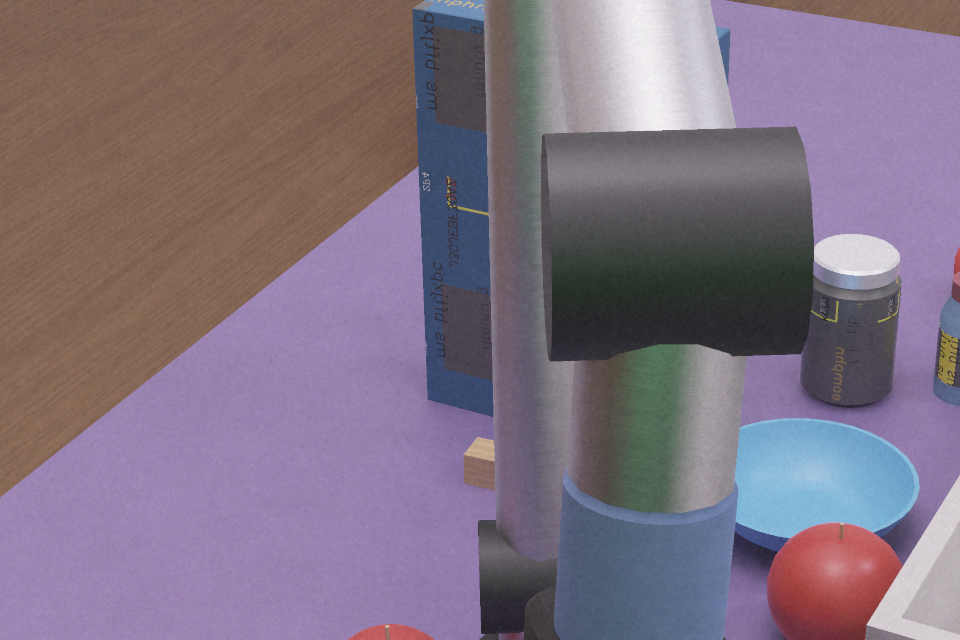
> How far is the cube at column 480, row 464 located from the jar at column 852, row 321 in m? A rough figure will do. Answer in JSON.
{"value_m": 0.3}
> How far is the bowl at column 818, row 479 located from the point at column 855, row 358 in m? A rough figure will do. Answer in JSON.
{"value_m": 0.1}
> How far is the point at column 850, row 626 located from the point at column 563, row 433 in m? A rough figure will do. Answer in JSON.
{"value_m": 0.2}
